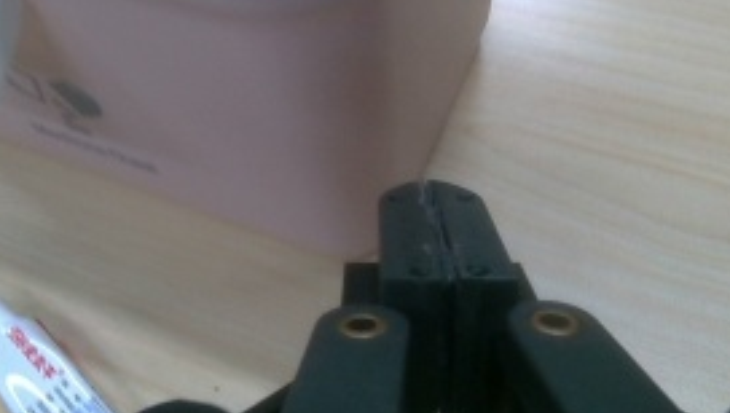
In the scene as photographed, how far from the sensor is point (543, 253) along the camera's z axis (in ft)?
0.70

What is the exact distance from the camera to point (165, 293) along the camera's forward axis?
21.7 cm

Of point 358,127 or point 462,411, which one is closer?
point 462,411

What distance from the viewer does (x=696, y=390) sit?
18.5cm

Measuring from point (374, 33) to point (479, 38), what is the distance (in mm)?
148

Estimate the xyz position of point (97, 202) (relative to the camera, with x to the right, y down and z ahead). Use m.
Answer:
(-0.109, -0.002, 0.239)

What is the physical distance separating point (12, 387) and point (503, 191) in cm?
18.6

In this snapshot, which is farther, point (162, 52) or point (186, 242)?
point (186, 242)

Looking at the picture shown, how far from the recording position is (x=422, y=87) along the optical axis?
0.584 ft

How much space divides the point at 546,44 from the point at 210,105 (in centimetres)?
17.2

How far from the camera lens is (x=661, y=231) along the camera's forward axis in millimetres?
213

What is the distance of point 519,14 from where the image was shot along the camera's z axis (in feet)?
0.90

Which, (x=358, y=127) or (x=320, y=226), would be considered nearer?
(x=358, y=127)

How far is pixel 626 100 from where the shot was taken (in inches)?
9.59

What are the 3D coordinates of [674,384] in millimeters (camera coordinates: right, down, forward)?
(99, 57, 186)

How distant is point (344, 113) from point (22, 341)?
5.69 inches

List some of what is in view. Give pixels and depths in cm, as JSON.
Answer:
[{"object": "tube", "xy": [49, 406], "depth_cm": 19.2}]

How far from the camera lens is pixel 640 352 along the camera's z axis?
0.632 feet
